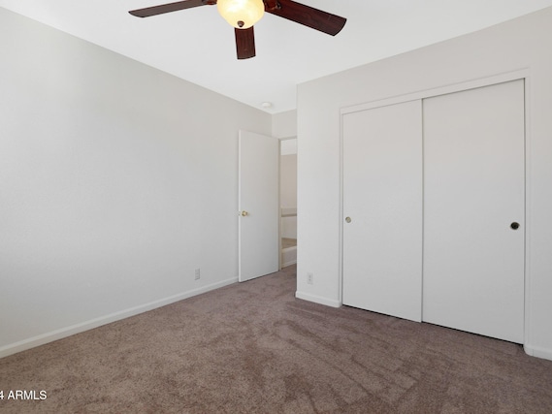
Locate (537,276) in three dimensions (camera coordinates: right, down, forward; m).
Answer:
(1.86, 0.49, 1.85)

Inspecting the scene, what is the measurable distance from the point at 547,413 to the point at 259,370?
1567 mm

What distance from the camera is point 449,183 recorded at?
2262 millimetres

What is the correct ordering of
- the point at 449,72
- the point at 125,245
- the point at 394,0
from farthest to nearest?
the point at 125,245
the point at 449,72
the point at 394,0

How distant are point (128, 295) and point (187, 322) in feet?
2.17

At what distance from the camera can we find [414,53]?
7.77 ft

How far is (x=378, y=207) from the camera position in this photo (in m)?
2.60

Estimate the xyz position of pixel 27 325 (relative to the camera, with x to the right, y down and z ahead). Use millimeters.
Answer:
(-1852, 886, 2123)

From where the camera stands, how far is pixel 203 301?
3041 mm

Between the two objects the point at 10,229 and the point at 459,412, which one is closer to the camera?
the point at 459,412

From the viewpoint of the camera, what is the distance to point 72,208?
2327 mm

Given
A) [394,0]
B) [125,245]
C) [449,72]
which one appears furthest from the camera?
[125,245]

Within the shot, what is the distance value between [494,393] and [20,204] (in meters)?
3.36

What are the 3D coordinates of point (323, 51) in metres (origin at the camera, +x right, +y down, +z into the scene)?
(0.43, -1.39, 2.43)

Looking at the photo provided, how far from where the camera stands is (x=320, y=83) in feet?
9.64

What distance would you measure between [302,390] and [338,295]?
1.36m

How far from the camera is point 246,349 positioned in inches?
79.9

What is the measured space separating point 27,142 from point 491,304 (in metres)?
3.76

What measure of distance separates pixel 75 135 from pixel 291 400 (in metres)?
2.56

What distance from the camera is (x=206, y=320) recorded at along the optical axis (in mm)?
2552

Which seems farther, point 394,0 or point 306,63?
point 306,63

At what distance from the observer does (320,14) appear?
59.1 inches

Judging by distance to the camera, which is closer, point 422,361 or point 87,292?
point 422,361
